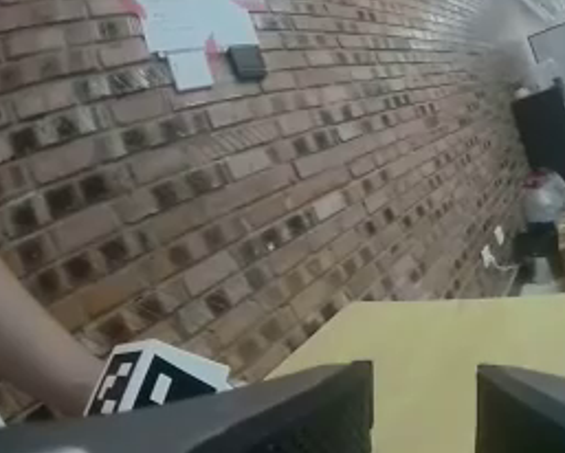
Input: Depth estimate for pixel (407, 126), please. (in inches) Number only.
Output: 46.1
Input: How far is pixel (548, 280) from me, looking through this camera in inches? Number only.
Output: 56.3
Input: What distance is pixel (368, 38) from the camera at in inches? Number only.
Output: 43.7
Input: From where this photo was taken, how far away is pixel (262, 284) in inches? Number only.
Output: 30.9
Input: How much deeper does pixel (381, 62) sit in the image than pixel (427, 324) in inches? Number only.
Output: 21.2
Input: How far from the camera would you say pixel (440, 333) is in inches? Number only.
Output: 21.4
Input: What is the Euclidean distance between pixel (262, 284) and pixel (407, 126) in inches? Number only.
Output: 32.3
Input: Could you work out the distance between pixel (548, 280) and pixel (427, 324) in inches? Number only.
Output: 56.7
